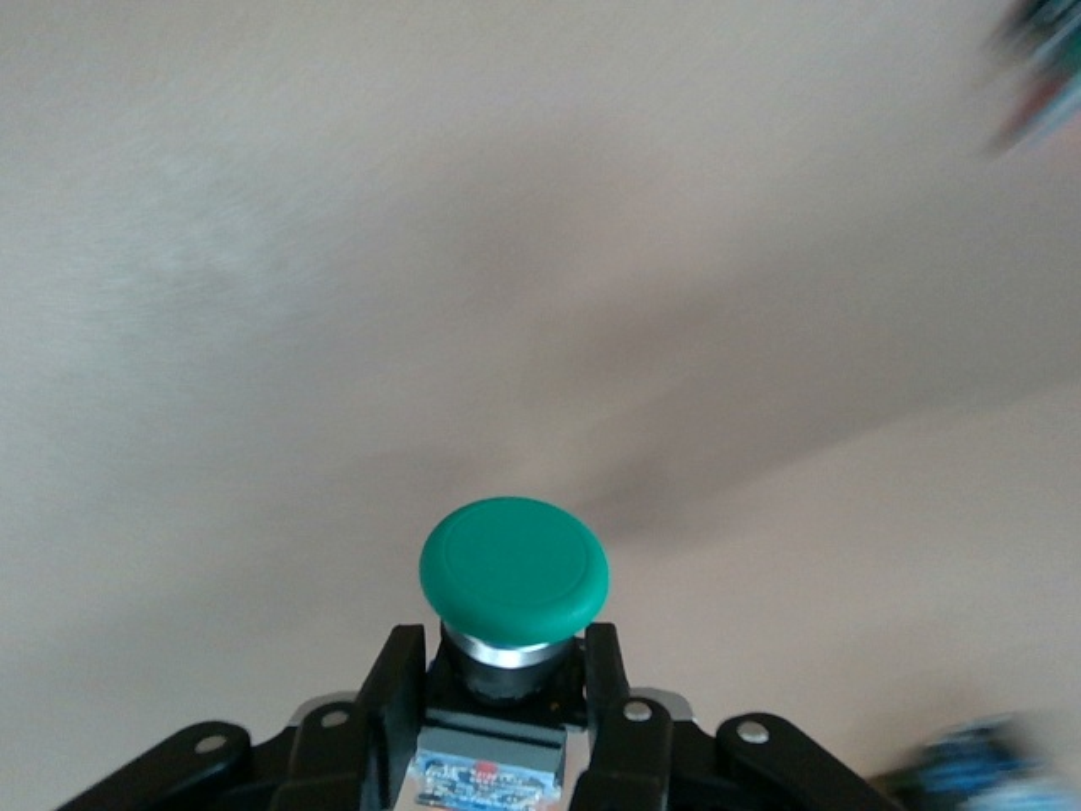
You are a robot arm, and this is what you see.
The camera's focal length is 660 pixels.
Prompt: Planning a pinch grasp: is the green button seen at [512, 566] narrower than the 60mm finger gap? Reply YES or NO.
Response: YES

